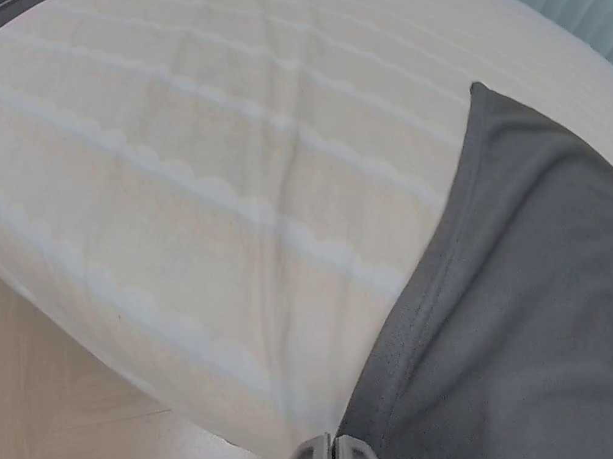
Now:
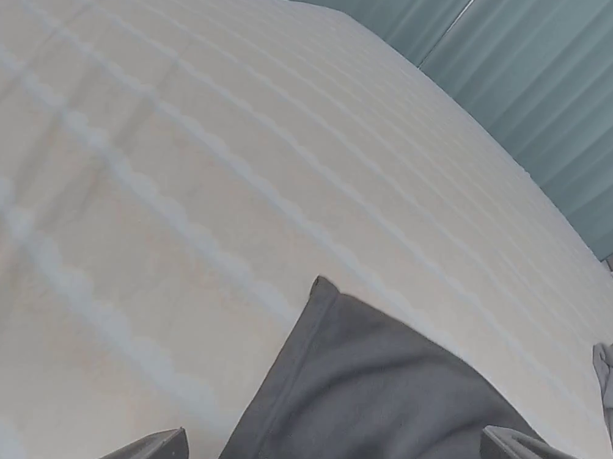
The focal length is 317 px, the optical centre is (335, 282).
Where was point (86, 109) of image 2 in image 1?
[280, 16]
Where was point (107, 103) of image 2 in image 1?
[290, 12]
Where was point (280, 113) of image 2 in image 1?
[395, 10]
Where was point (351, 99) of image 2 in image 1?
out of view
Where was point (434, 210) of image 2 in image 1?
[523, 61]
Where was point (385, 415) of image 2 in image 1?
[542, 151]
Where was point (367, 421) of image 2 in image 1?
[533, 151]
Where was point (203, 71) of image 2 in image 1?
out of view
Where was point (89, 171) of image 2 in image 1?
[313, 42]
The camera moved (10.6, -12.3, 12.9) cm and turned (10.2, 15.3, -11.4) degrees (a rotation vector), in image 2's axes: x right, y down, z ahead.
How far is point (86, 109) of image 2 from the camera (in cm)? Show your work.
In image 1: (280, 16)
Lens distortion: too large to triangulate
Depth by eye ≈ 18.8 cm
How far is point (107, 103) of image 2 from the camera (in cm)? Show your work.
In image 1: (290, 12)
Lens distortion: too large to triangulate
Depth by eye ≈ 20.1 cm
